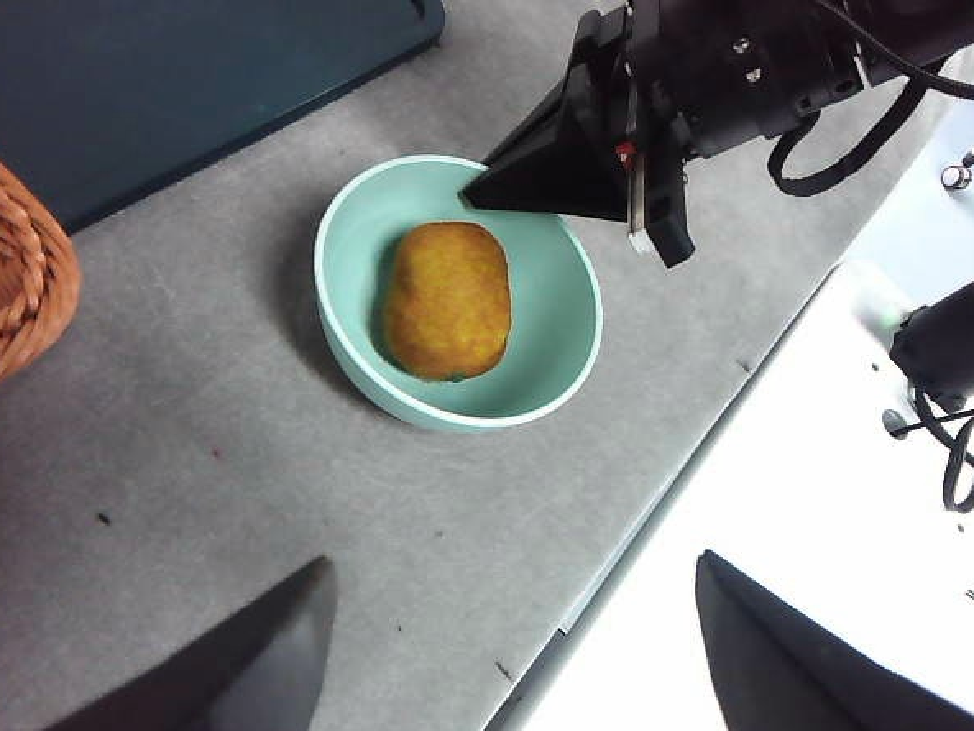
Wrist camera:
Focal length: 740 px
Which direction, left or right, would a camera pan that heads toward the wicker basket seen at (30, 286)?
left
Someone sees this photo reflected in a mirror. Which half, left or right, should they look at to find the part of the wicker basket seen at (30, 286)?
right
